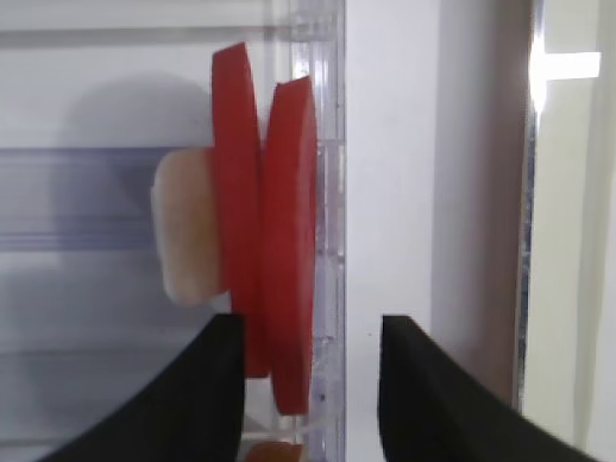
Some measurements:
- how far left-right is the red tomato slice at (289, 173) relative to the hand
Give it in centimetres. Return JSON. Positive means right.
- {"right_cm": -0.5}
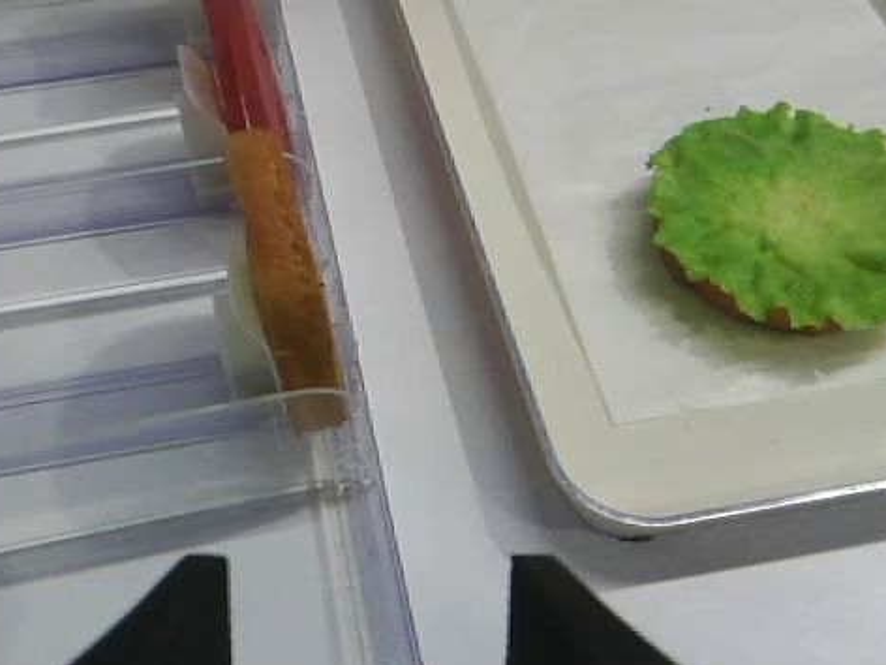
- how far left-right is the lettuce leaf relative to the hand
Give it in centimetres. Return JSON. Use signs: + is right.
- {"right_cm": 17.4}
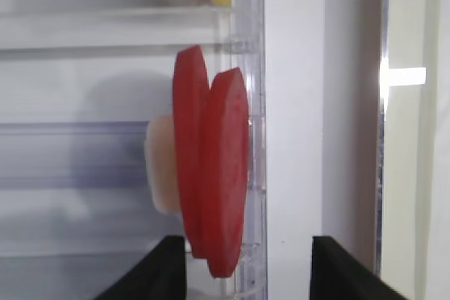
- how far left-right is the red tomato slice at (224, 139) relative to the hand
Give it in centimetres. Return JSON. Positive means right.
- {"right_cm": -0.8}
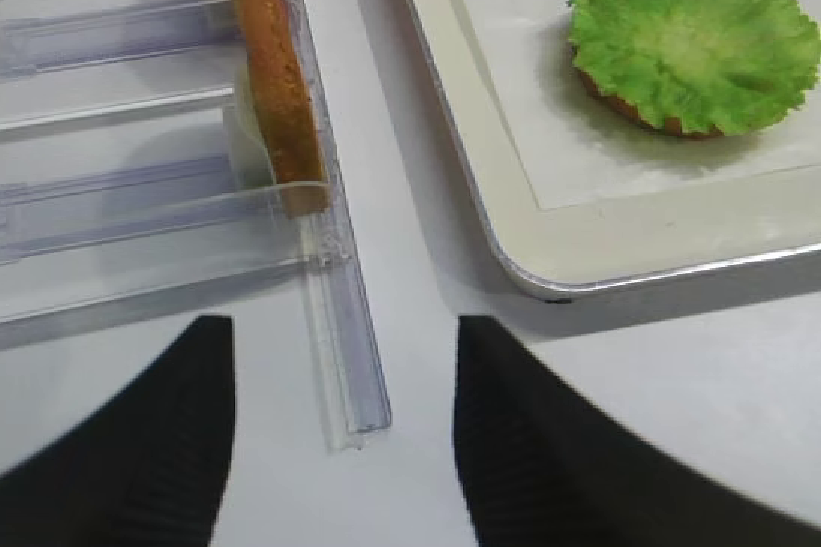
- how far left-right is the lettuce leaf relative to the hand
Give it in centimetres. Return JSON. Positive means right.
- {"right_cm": 17.4}
